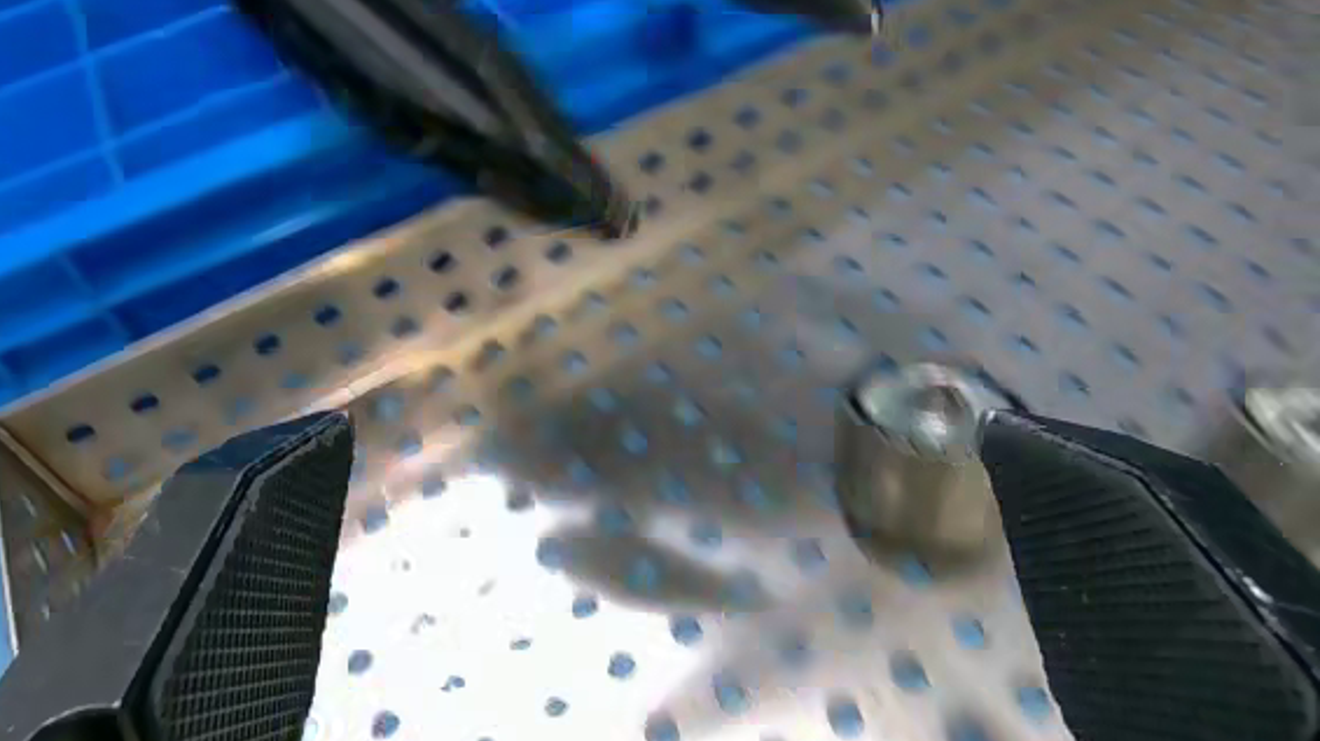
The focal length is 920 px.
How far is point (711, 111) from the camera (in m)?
0.232
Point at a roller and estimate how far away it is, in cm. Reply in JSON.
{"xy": [921, 454], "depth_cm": 16.7}
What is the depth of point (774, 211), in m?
0.252
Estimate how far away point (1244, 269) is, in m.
0.216
